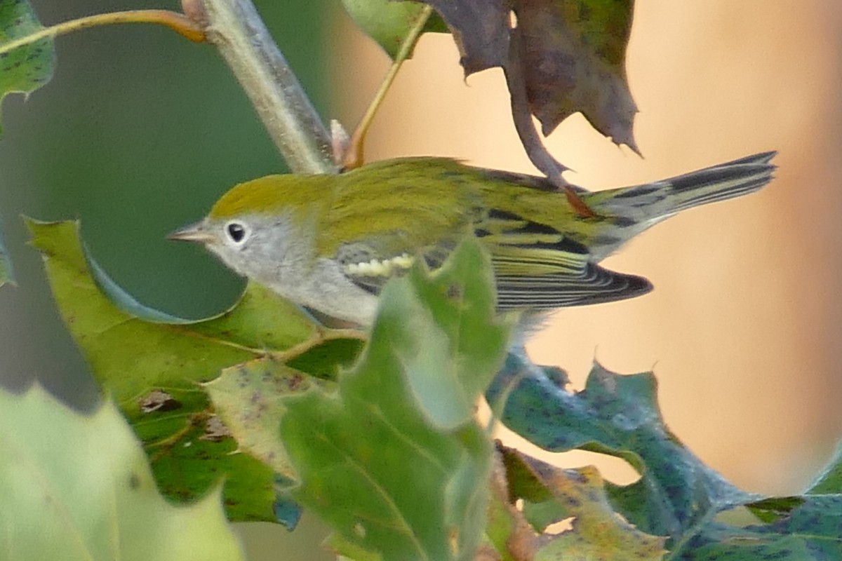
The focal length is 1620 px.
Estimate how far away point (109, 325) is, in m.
0.247
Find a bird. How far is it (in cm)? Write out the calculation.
Position in the image: (434, 214)
Endpoints: (169, 235), (771, 177)
Apparent span = sqrt((771 - 169)^2 + (235 - 177)^2) = 605 px
Physical span ≈ 13.2 cm
Distance = focal length * physical span / apparent span = 1620 * 13.2 / 605 = 35.3 cm
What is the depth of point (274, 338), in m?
0.253
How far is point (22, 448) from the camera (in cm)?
19.2
